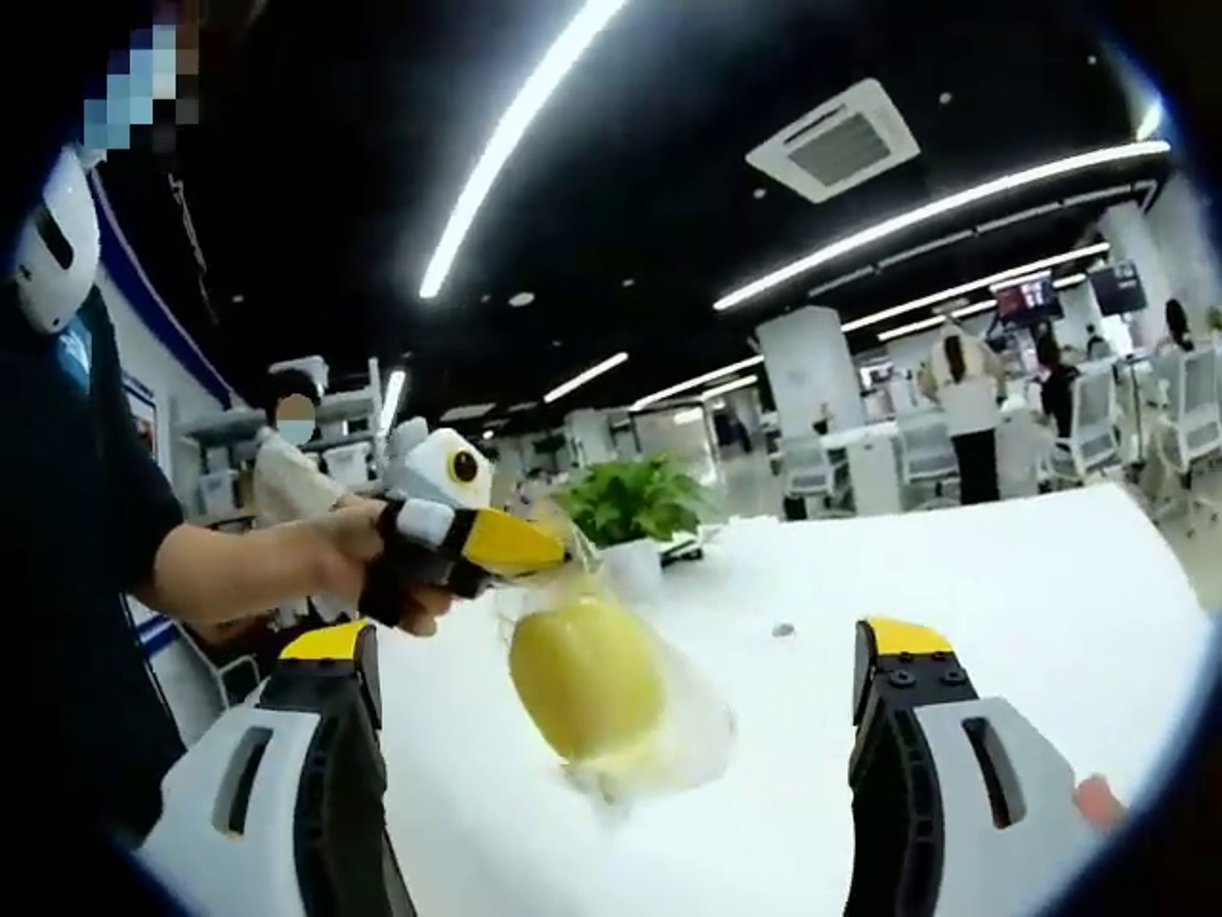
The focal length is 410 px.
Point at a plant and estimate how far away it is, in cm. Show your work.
Pixel: (625, 501)
Edges: (626, 461), (636, 539)
Size in pixels = sqrt((636 - 626)^2 + (539 - 461)^2) = 79 px
Real size: about 17.5 cm
Depth = focal length * real size / size in pixels = 410 * 17.5 / 79 = 90.8 cm
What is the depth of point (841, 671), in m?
0.388
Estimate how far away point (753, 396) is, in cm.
535.4
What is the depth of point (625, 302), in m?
3.912
